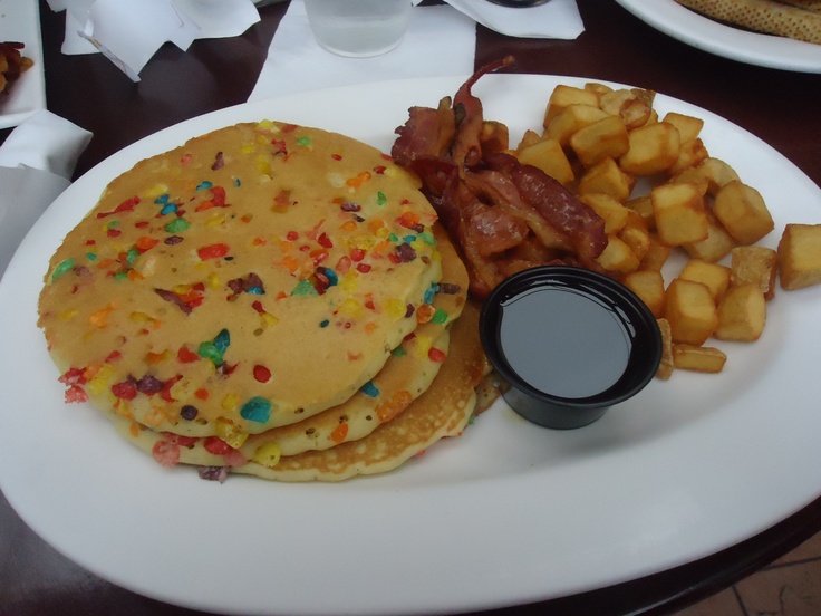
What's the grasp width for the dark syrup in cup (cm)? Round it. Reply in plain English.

The real width of the dark syrup in cup is roughly 6 centimetres.

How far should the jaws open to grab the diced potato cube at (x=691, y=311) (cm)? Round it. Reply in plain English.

From the image, the width of the diced potato cube at (x=691, y=311) is estimated at 2 centimetres.

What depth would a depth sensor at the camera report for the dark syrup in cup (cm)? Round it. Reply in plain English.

The dark syrup in cup lies at roughly 30 centimetres from the camera.

